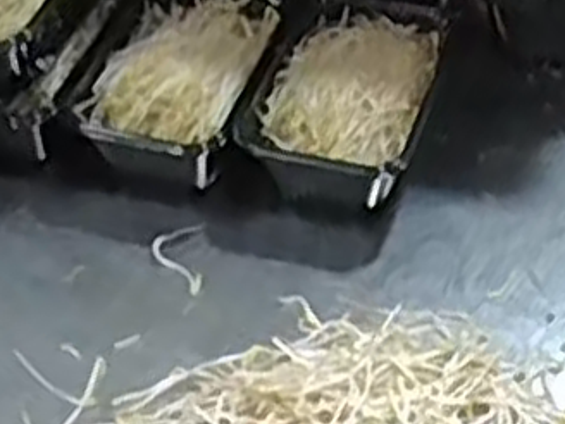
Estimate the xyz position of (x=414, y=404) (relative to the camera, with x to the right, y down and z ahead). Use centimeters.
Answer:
(8.0, 11.6, 69.8)

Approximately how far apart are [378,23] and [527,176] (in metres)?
0.16

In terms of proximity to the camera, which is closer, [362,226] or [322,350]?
[322,350]

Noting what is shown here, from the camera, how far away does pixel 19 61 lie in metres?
0.82

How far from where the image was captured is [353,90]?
0.82 metres

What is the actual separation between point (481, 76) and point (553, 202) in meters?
0.13

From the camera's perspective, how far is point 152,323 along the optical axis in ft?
2.55

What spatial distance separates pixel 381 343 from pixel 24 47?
0.32 metres

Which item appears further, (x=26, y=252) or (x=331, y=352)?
(x=26, y=252)

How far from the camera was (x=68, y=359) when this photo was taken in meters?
0.76

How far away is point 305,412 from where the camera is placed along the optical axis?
70.1cm

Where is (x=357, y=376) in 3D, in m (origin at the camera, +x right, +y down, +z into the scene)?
(0.045, 0.100, 0.703)

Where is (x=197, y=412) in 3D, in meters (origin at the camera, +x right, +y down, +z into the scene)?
(-0.052, 0.123, 0.713)

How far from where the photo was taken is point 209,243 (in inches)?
32.61

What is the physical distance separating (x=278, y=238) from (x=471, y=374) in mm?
182

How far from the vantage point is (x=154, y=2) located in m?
0.91

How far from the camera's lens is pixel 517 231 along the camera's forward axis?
807mm

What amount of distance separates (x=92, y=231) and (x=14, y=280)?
6.4 centimetres

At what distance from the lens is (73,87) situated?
34.40 inches

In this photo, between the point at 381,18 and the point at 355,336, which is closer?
the point at 355,336

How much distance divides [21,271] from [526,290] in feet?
1.13
